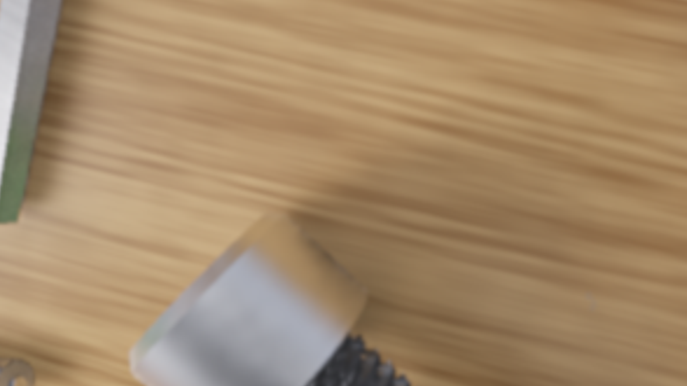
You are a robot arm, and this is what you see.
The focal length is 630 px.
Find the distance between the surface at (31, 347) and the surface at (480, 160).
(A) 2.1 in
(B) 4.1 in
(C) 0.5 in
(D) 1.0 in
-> B
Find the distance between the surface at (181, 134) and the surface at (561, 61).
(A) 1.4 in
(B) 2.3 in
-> B
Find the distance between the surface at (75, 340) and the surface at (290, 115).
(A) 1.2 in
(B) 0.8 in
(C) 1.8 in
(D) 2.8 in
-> D
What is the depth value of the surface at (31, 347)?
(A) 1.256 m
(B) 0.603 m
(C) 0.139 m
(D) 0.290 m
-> C
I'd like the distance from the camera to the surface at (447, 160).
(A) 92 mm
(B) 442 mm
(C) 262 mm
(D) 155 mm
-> A
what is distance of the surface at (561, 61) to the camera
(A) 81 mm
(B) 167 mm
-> A
